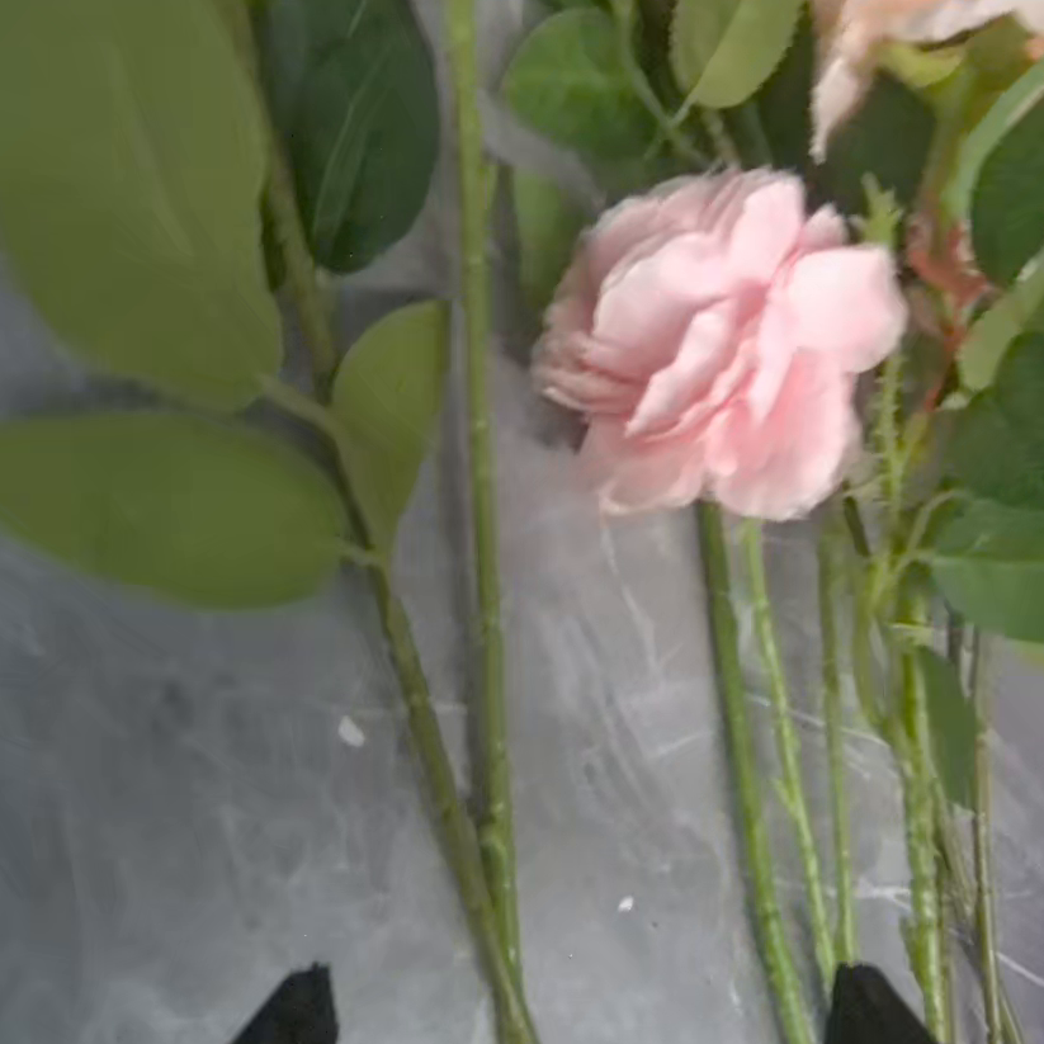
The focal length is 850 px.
<question>How wide does the pink flower near 719,315 measure, in centimetres?</question>
<answer>6.2</answer>
<question>As seen in the photo, which lies farther from the camera: the green stem near 770,637 or the pink flower near 719,315?</question>
<answer>green stem</answer>
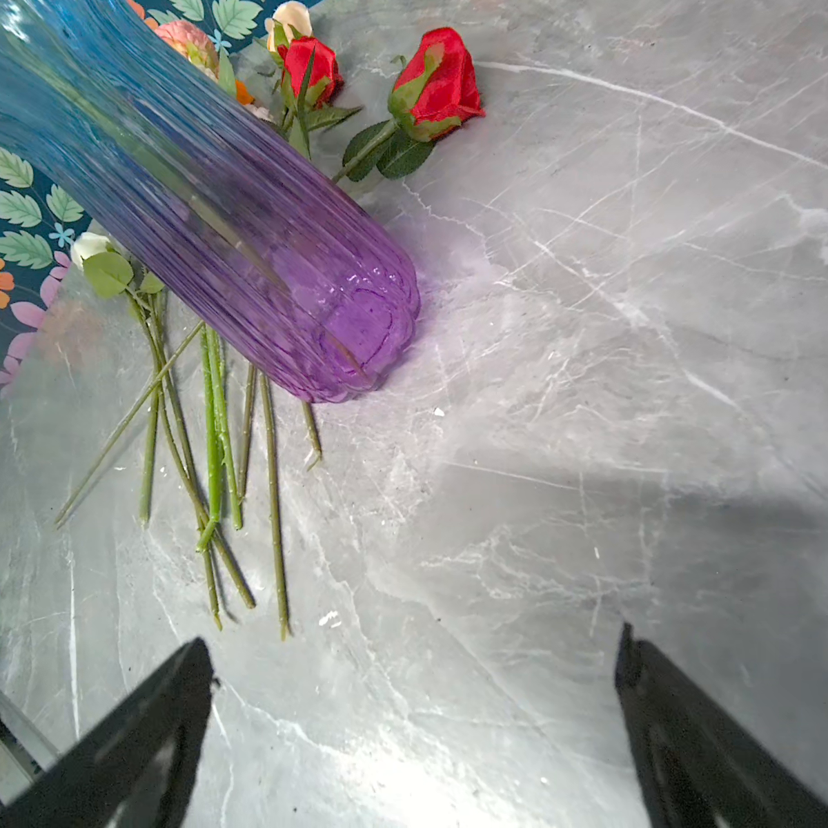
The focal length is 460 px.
<question>How wide does the red rose near 434,96 measure, in centimetres?</question>
<answer>5.7</answer>
<question>As seen in the photo, which lies farther from the camera: the red rose near 434,96 or the vase?</question>
<answer>red rose</answer>
